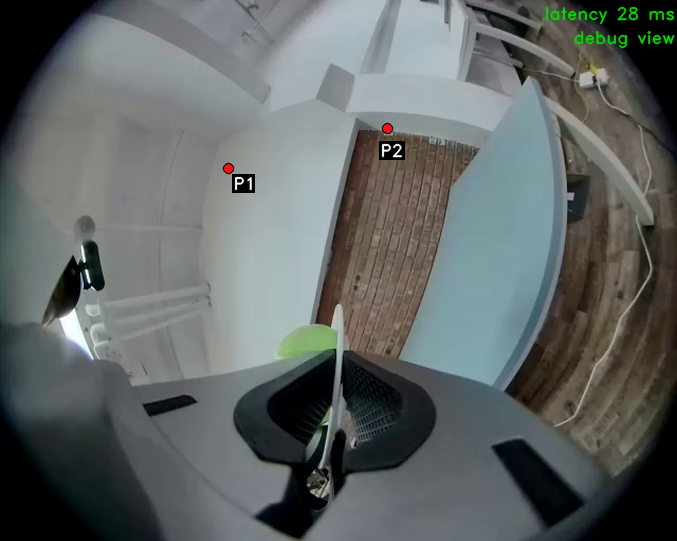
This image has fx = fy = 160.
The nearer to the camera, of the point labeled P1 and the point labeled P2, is the point labeled P2.
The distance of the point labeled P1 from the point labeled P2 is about 1.444 m.
